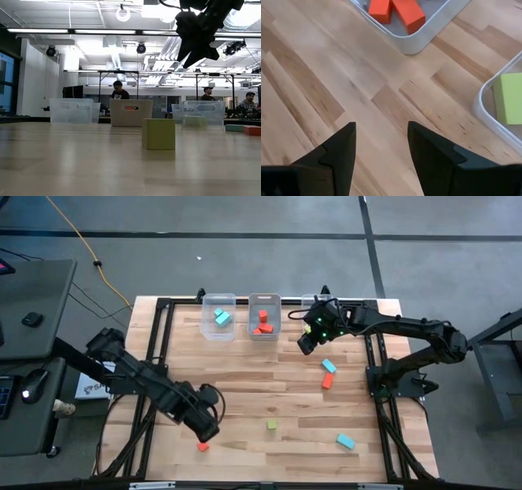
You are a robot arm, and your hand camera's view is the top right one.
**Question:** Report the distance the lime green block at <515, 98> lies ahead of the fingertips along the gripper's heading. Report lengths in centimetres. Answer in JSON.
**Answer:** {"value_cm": 10}

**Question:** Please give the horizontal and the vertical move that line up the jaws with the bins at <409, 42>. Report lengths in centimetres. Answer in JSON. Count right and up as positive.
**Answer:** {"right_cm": 4, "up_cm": 4}

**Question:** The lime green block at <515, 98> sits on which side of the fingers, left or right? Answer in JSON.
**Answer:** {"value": "right"}

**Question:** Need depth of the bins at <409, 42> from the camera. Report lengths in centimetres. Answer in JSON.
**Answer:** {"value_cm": 23}

